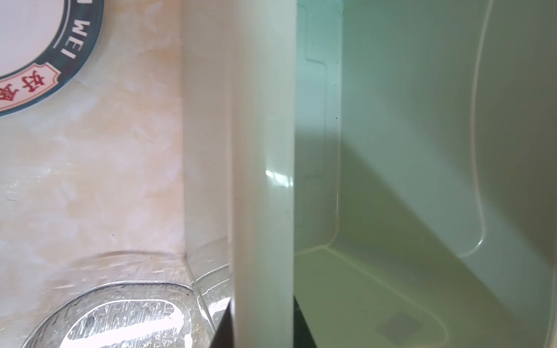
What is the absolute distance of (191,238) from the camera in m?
0.235

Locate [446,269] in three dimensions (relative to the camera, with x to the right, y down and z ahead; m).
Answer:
(0.148, 0.079, 0.237)

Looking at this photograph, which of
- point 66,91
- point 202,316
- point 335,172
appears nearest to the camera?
point 66,91

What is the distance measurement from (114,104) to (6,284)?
141 mm

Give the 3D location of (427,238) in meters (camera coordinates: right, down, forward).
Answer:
(0.140, 0.056, 0.250)

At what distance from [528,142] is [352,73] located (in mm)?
171

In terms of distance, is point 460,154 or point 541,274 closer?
point 541,274

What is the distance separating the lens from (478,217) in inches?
8.47

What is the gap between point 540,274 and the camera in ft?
0.601

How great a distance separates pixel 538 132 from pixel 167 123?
0.932 ft

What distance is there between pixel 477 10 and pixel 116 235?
0.345 m

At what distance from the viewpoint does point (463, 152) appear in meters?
0.222

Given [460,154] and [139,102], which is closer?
[139,102]

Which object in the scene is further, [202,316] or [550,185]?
[202,316]

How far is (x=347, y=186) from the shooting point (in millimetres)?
322

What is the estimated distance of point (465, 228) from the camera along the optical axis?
0.732 ft

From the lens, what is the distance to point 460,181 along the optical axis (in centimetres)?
22.4

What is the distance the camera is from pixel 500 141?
203mm

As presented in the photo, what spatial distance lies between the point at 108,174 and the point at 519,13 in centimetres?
33.5

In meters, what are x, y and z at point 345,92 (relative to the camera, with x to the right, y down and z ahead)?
(0.082, -0.096, 0.313)

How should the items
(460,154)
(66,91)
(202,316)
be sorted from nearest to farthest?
(66,91), (460,154), (202,316)

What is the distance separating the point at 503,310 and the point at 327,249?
16.6 centimetres

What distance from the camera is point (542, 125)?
0.184 meters
